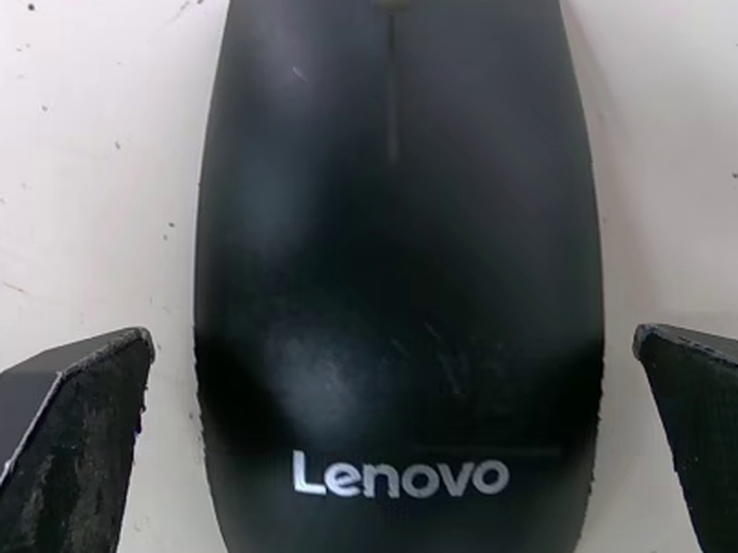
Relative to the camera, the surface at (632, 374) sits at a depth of 112 mm.
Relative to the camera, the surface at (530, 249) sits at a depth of 98 mm.
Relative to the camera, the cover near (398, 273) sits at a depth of 95 mm.
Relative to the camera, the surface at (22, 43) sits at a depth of 133 mm.
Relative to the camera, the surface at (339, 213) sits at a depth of 97 mm.
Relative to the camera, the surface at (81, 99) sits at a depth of 129 mm.
